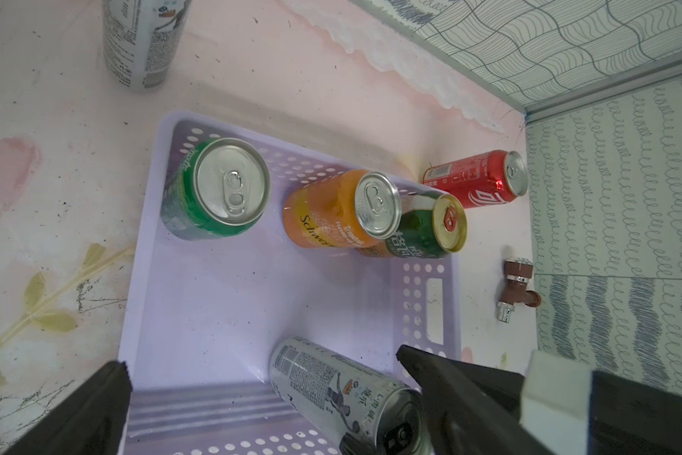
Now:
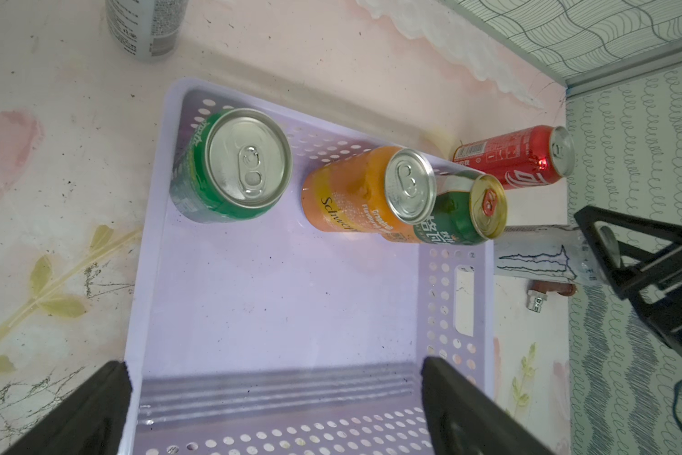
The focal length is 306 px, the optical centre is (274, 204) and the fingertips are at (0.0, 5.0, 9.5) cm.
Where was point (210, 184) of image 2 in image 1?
[198, 204]
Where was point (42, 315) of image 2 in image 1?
[35, 330]
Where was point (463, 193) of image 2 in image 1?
[427, 211]
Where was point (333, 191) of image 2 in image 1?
[310, 210]
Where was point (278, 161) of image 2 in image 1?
[259, 183]
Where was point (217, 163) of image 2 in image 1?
[204, 186]
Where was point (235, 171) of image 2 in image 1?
[220, 193]
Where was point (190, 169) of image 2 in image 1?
[179, 191]
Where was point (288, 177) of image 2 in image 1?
[268, 198]
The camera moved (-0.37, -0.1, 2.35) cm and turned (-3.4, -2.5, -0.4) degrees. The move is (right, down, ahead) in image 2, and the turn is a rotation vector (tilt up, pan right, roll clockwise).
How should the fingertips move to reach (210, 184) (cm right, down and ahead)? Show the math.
Match in image 1: (198, 204)
Lens distortion: small
With the camera's turn undone = (198, 204) rotated by (3.4, 2.5, 0.4) degrees = (212, 185)
Shift in x = 212 − 210 = 2 px, too small to triangulate
Estimated depth ≈ 17.0 cm
Right of the camera = (x − centre x) × depth / focal length = (210 − 274) × 17.0 / 306 = -3.6 cm
Down from the camera = (y − centre y) × depth / focal length = (184 − 204) × 17.0 / 306 = -1.1 cm
From the fingertips = (right, down, depth) − fingertips = (-3.6, -1.1, 17.0) − (0.0, 5.0, 9.5) = (-3.6, -6.1, 7.5) cm
Is that point where the fingertips would close? no
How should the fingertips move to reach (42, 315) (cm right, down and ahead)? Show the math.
Match in image 1: (35, 330)
Lens distortion: small
With the camera's turn undone = (35, 330) rotated by (3.4, 2.5, 0.4) degrees = (60, 304)
Shift in x = 60 − 42 = 18 px
Pixels from centre = 60 − 274 = -214 px
Depth = (focal length × move right − pixels from centre × move ahead) / shift = (306 × (-0.37) − (-214) × 2.35) / 18 = (-113.22 − (-502.9)) / 18 = 389.68 / 18 = 21.6 cm
Right of the camera ≈ -16.4 cm
Down from the camera ≈ 7.4 cm
From the fingertips = (right, down, depth) − fingertips = (-16.4, 7.4, 21.6) − (0.0, 5.0, 9.5) = (-16.4, 2.4, 12.1) cm
Is that point where the fingertips would close? no
